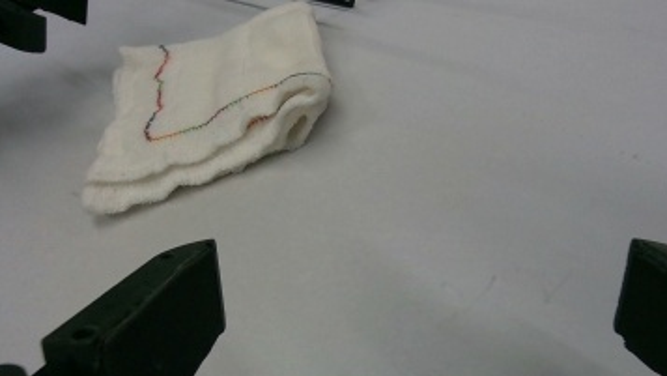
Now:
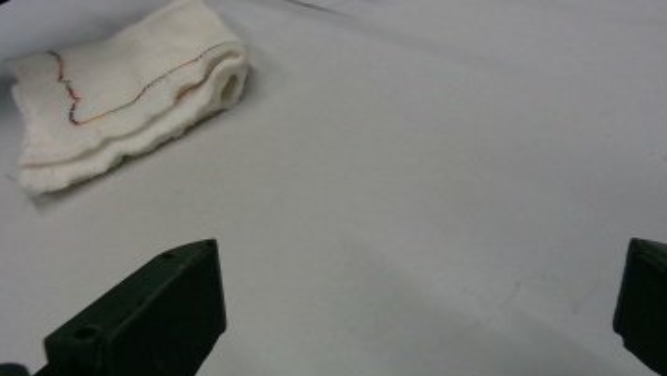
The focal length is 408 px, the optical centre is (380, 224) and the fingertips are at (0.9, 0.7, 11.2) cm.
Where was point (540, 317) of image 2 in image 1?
[514, 307]
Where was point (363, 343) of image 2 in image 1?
[351, 336]
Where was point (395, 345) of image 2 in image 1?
[379, 336]
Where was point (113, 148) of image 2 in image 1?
[174, 177]
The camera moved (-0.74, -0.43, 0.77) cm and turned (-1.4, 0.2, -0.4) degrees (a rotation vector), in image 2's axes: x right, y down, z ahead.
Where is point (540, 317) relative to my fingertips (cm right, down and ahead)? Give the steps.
Match in image 1: (514, 307)
Lens distortion: small
Without the rotation = (514, 307) rotated by (1.4, -0.2, 0.4) degrees = (511, 298)
Parallax in x = 511 − 540 = -29 px
Pixels from centre = 511 − 380 = 131 px
Depth = (focal length × move right − pixels from centre × move ahead) / parallax = (408 × (-0.74) − 131 × 0.77) / (-29) = (-301.92 − 100.87) / (-29) = -402.79 / (-29) = 13.9 cm
Right of the camera = (x − centre x) × depth / focal length = (540 − 380) × 13.9 / 408 = 5.5 cm
Down from the camera = (y − centre y) × depth / focal length = (317 − 224) × 13.9 / 408 = 3.2 cm
Offset = (right, down, depth) − fingertips = (5.5, 3.2, 13.9) − (0.9, 0.7, 11.2) = (4.6, 2.5, 2.7) cm
Between the fingers? no
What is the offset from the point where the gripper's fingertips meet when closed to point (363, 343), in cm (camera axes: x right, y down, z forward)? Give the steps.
Match in image 1: (351, 336)
Lens distortion: small
Without the rotation = (351, 336) rotated by (1.4, -0.2, 0.4) degrees = (349, 325)
Parallax in y = 325 − 343 = -18 px
Pixels from centre = 325 − 224 = 101 px
Depth = (focal length × move down − pixels from centre × move ahead) / parallax = (408 × (-0.43) − 101 × 0.77) / (-18) = (-175.44 − 77.77) / (-18) = -253.21 / (-18) = 14.1 cm
Right of the camera = (x − centre x) × depth / focal length = (363 − 380) × 14.1 / 408 = -0.6 cm
Down from the camera = (y − centre y) × depth / focal length = (343 − 224) × 14.1 / 408 = 4.1 cm
Offset = (right, down, depth) − fingertips = (-0.6, 4.1, 14.1) − (0.9, 0.7, 11.2) = (-1.5, 3.4, 2.9) cm
Between the fingers? no
